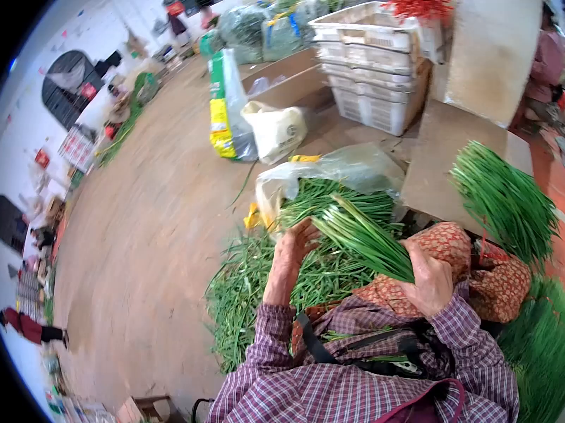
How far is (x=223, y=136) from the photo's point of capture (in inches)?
44.36

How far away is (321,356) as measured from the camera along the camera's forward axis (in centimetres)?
34.6

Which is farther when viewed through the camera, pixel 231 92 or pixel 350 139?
pixel 350 139

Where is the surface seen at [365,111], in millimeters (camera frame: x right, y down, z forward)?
(409, -517, 966)

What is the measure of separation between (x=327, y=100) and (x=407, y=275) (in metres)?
1.158

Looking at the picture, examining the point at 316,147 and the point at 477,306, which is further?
the point at 316,147

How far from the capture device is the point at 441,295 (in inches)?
8.69

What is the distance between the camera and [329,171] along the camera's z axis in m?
0.683

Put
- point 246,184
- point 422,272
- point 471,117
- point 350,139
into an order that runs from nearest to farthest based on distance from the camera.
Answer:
point 422,272, point 471,117, point 350,139, point 246,184

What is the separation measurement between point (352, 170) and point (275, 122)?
483mm

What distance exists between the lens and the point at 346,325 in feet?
1.215

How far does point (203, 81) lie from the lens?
2.197 metres

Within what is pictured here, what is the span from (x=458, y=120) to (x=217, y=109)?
3.421ft

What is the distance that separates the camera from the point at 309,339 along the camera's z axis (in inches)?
15.68

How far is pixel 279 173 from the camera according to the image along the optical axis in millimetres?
829

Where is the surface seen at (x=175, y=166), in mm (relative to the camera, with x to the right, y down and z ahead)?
(-816, -336, 1481)

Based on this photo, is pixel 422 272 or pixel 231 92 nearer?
pixel 422 272

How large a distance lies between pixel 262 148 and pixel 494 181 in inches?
39.81

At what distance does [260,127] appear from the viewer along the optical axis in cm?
101.4

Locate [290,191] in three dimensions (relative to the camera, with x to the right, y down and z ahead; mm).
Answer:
(32, -79, 841)

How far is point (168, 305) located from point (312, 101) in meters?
1.424

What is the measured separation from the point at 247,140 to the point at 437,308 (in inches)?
44.22

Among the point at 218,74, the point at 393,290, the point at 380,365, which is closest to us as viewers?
the point at 380,365
